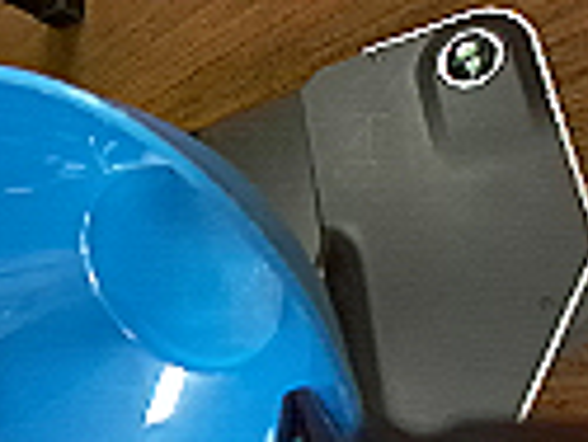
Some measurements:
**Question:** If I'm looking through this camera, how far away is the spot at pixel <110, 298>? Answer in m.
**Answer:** 0.17 metres.

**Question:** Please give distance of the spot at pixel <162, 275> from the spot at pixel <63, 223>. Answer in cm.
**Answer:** My estimate is 4 centimetres.

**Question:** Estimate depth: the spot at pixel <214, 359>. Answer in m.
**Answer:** It's roughly 0.17 metres from the lens.

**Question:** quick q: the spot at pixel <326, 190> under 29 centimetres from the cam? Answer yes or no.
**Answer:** no

